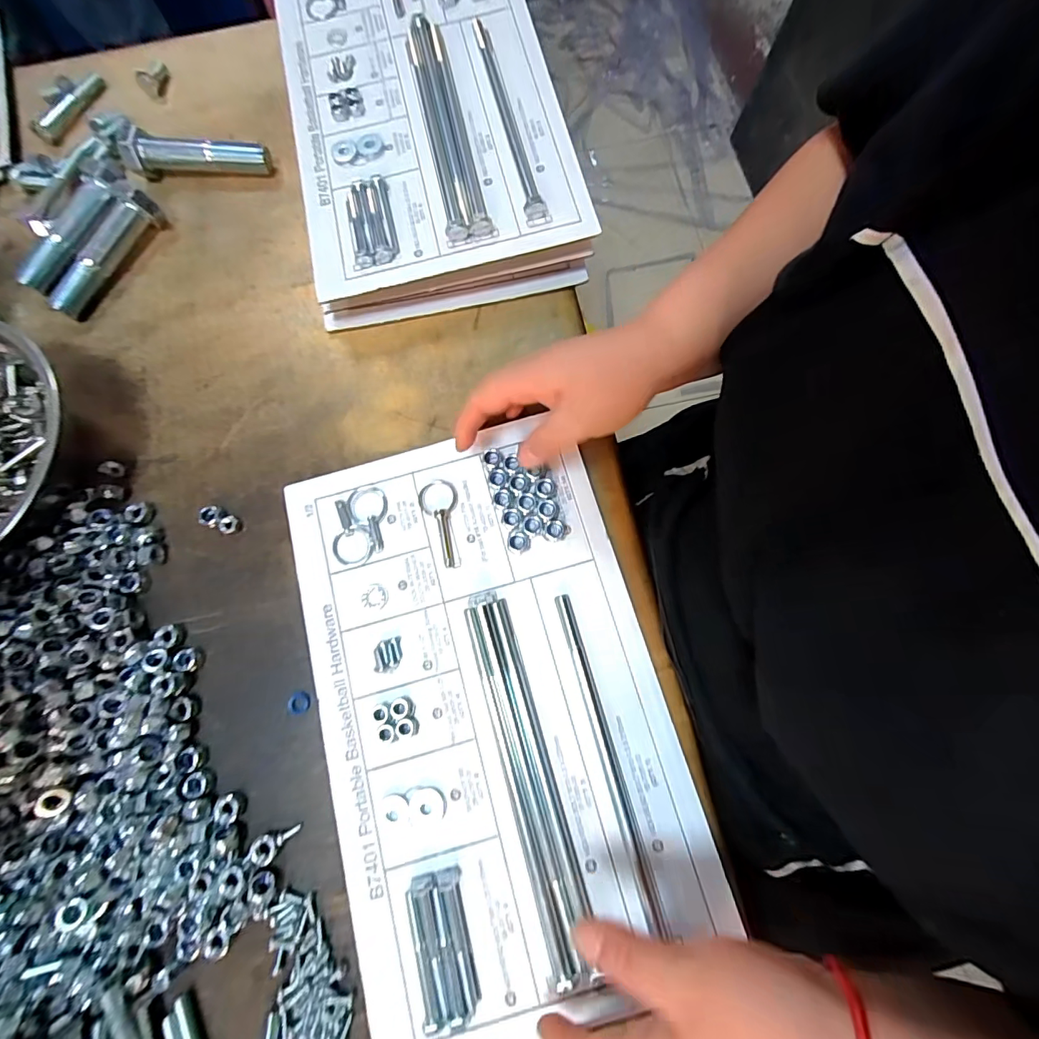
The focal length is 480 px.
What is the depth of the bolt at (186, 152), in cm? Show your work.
Edge pixels: (117, 150), (274, 171)
Physical span ≈ 14.4 cm
Apparent span = √((274 − 117)² + (171 − 150)²) = 158 px
Depth = focal length × physical span ÷ apparent span = 480 × 14.4 ÷ 158 = 43.7 cm
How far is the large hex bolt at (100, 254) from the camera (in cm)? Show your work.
Edge pixels: (151, 199), (54, 310)
Physical span ≈ 12.7 cm
Apparent span = √((151 − 54)² + (310 − 199)²) = 147 px
Depth = focal length × physical span ÷ apparent span = 480 × 12.7 ÷ 147 = 41.5 cm
